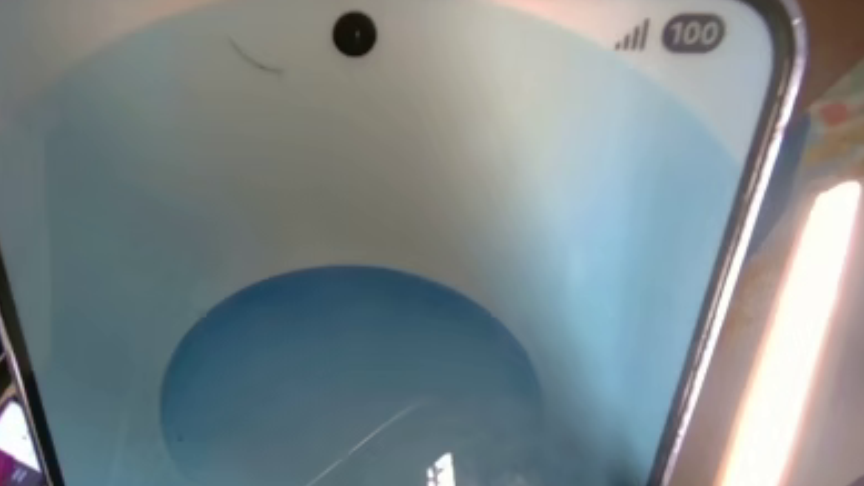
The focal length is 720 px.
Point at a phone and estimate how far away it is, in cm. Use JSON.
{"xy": [360, 187], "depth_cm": 6.5}
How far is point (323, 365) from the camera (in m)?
0.07
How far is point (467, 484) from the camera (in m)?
0.08
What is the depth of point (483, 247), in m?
0.07
